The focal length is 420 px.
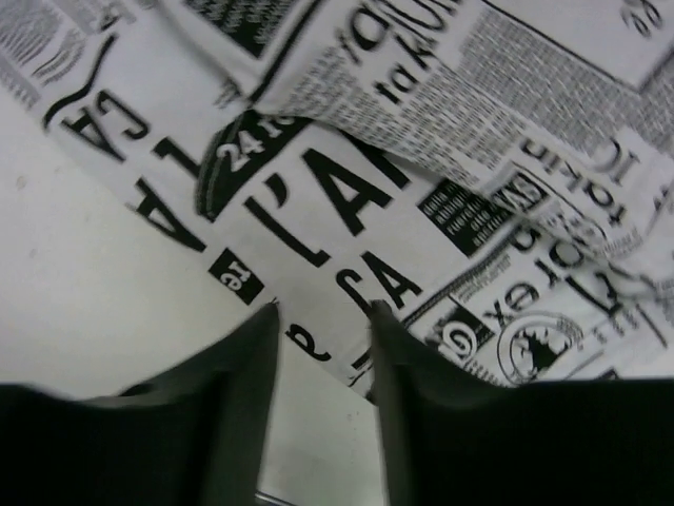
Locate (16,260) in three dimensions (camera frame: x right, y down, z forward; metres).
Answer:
(-0.213, 0.003, 0.272)

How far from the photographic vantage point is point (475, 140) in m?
0.22

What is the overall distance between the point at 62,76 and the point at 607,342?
1.141 feet

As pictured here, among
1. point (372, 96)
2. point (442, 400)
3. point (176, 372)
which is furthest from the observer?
point (372, 96)

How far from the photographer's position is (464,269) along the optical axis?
23.7cm

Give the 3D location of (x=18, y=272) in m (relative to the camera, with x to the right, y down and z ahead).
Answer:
(-0.213, 0.011, 0.274)

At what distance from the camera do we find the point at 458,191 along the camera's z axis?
0.23 m

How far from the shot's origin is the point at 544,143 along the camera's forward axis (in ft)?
0.71

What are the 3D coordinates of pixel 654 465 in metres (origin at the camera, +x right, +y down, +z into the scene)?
(0.023, 0.015, 0.029)

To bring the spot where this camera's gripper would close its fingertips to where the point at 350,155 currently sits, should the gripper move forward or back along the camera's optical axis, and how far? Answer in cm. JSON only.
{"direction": "forward", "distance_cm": 8.0}

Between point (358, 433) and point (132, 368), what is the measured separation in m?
0.16

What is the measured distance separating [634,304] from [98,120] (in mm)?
322

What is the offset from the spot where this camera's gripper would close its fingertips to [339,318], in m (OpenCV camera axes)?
(0.006, 0.019, 0.105)

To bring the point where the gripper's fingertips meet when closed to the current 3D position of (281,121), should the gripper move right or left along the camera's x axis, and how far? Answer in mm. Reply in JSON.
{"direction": "left", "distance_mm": 26}

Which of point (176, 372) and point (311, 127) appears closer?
point (176, 372)

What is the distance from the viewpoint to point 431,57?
21.0cm

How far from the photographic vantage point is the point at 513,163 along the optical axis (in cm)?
21.9

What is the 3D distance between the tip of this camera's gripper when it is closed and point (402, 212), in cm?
10.4

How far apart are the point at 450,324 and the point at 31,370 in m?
0.29

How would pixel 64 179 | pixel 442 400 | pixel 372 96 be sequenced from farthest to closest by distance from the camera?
pixel 64 179 > pixel 372 96 > pixel 442 400

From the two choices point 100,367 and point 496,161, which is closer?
point 496,161

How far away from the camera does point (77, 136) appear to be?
0.794 feet

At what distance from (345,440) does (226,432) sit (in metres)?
0.22

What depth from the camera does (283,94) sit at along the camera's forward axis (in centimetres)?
21.5

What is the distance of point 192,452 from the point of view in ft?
0.20

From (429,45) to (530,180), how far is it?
3.42 inches

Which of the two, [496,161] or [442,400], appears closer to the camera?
[442,400]
